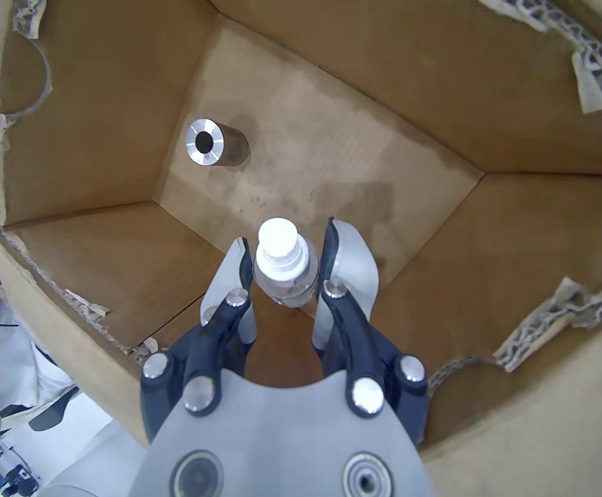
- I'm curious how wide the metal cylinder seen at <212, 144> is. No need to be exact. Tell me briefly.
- The width across the metal cylinder seen at <212, 144> works out to 0.04 m.
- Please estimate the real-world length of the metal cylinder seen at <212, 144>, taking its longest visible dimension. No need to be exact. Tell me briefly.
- Measured along its longest side, the metal cylinder seen at <212, 144> is about 0.06 m.
